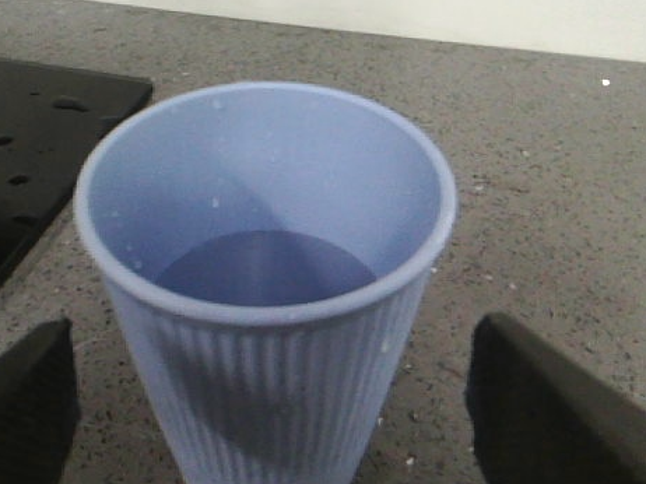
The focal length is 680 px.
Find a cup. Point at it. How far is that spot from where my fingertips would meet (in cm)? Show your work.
Where the fingertips would meet: pixel (283, 367), depth ≈ 11.7 cm
Cup: pixel (263, 223), depth ≈ 20.1 cm
Ahead = object depth − fingertip depth = 20.1 − 11.7 = 8.4 cm
Right of the fingertips ≈ -0.5 cm
Down from the fingertips ≈ -2.0 cm
Straight-line distance = √(ahead² + right² + down²) = √(8.4² + (-0.5)² + (-2.0)²) = 8.6 cm
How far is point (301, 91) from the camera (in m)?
0.186
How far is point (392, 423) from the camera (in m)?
0.224
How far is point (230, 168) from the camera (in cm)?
19.2
